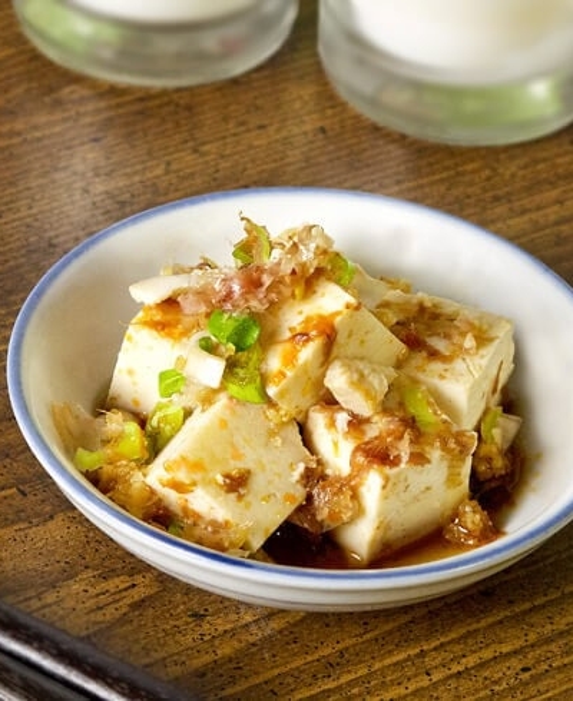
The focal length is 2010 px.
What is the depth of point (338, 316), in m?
0.48
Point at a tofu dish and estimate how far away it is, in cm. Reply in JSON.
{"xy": [302, 409], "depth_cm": 48.2}
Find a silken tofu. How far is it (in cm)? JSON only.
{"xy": [232, 474], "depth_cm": 46.8}
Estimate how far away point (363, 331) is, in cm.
48.3
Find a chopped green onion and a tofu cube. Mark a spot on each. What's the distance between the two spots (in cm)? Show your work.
Chopped green onion: at (245, 376), depth: about 47.7 cm
Tofu cube: at (390, 477), depth: about 46.4 cm
Difference across the image: about 4.1 cm
Depth difference = 47.7 - 46.4 = 1.3 cm
Total distance = sqrt(difference across the image^2 + depth difference^2) = sqrt(4.1^2 + 1.3^2) = 4.3 cm
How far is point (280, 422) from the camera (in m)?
0.48
